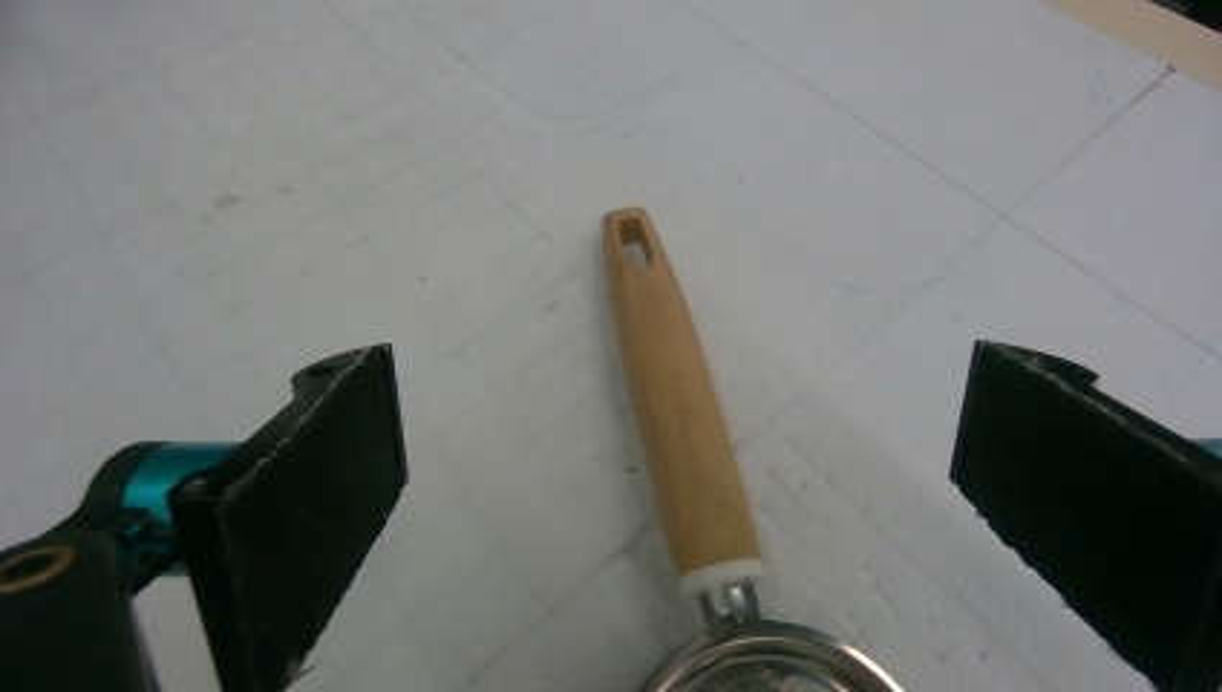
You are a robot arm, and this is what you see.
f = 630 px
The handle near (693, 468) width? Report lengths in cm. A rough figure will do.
2 cm.
